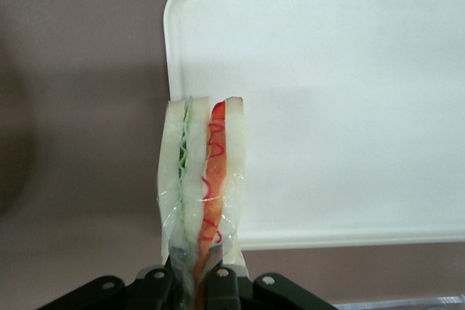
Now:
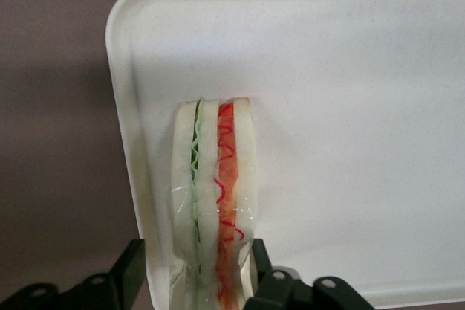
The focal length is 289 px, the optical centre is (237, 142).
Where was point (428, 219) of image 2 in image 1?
[406, 171]
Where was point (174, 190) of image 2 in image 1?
moved
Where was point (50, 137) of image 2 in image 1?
[115, 94]
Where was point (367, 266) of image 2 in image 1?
[356, 209]
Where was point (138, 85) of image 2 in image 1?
[183, 55]
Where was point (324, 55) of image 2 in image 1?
[323, 34]
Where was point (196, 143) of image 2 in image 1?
moved
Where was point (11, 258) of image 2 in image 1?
[80, 189]
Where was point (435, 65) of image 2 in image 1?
[410, 44]
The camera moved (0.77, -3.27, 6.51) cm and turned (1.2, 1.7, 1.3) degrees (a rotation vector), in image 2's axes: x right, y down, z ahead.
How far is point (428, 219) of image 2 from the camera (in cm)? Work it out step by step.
Same point in image 1: (406, 171)
Lens distortion: small
Corrected for the turn = (406, 171) rotated by (-1.2, -1.7, -1.3) degrees = (396, 173)
Parallax in y = 173 - 219 = -46 px
Pixels from centre = 173 - 142 = 31 px
Depth = (focal length * move down - pixels from centre * move ahead) / parallax = (289 * (-3.27) - 31 * 6.51) / (-46) = (-945.03 - 201.81) / (-46) = -1146.84 / (-46) = 24.9 cm
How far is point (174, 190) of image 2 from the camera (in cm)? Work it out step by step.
Same point in image 1: it moved, so can't triangulate
Depth by eye: about 15.0 cm
